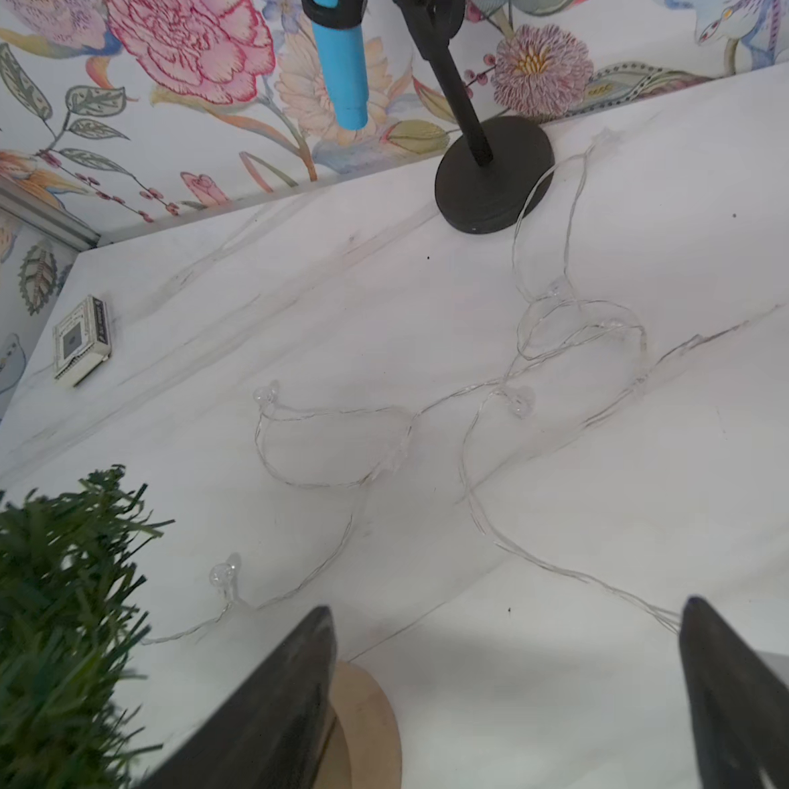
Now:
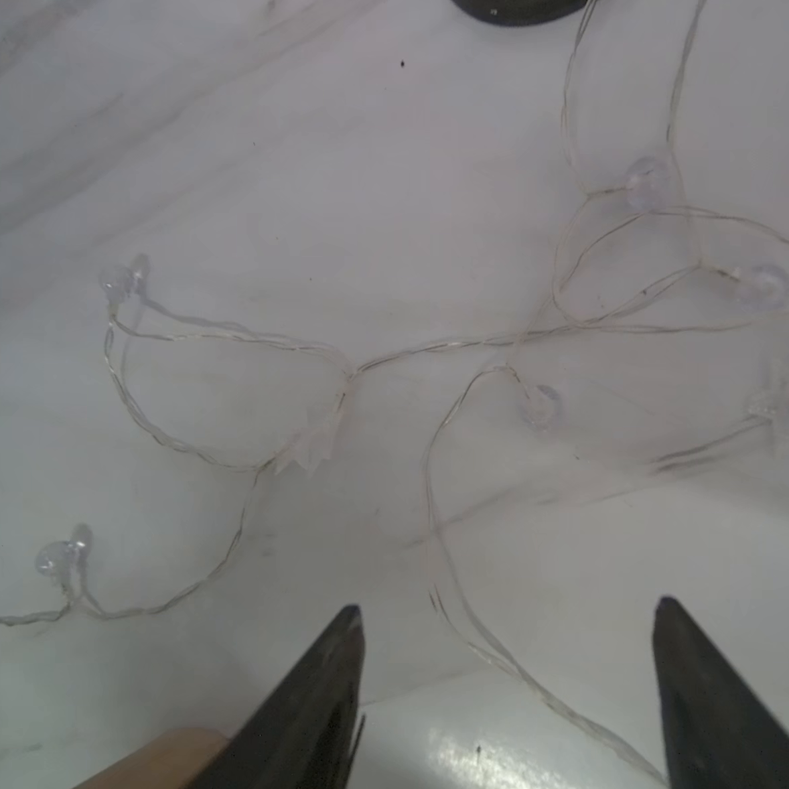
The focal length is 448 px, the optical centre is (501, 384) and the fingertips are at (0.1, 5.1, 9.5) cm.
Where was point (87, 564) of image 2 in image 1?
[238, 579]
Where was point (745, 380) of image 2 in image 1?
[619, 373]
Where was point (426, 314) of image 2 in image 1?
[452, 376]
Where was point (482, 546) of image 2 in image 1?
[498, 491]
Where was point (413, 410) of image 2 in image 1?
[451, 428]
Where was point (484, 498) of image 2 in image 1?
[496, 465]
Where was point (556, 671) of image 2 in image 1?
[549, 549]
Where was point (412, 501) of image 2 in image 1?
[455, 478]
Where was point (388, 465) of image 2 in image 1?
[439, 461]
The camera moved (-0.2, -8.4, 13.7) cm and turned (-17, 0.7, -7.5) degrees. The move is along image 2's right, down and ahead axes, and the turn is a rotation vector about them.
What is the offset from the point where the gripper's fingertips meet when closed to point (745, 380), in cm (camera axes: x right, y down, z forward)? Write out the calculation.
Same point in image 1: (619, 373)
Lens distortion: small
Without the rotation = (619, 373) rotated by (17, -0.7, 7.5) degrees = (628, 252)
Disparity in y = 252 − 380 = -128 px
Pixels from centre = 252 − 384 = -132 px
Depth = (focal length × move down − pixels from centre × move ahead) ÷ disparity = (448 × (-8.4) − (-132) × 13.7) ÷ (-128) = (-3763.2 − (-1808.4)) ÷ (-128) = -1954.8 ÷ (-128) = 15.3 cm
Right of the camera = (x − centre x) × depth ÷ focal length = (745 − 501) × 15.3 ÷ 448 = 8.3 cm
Down from the camera = (y − centre y) × depth ÷ focal length = (380 − 384) × 15.3 ÷ 448 = -0.1 cm
From the fingertips = (right, down, depth) − fingertips = (8.3, -0.1, 15.3) − (0.1, 5.1, 9.5) = (8.2, -5.2, 5.8) cm
Would closing now pinch that exact spot? no
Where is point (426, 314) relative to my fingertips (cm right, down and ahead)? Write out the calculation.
Same point in image 1: (452, 376)
Lens distortion: small
Without the rotation = (452, 376) rotated by (17, -0.7, 7.5) degrees = (454, 231)
Disparity in y = 231 − 314 = -83 px
Pixels from centre = 231 − 384 = -153 px
Depth = (focal length × move down − pixels from centre × move ahead) ÷ disparity = (448 × (-8.4) − (-153) × 13.7) ÷ (-83) = (-3763.2 − (-2096.1)) ÷ (-83) = -1667.1 ÷ (-83) = 20.1 cm
Right of the camera ≈ -3.3 cm
Down from the camera ≈ -2.9 cm
From the fingertips = (right, down, depth) − fingertips = (-3.3, -2.9, 20.1) − (0.1, 5.1, 9.5) = (-3.4, -8.0, 10.6) cm
Would closing now pinch that exact spot? no
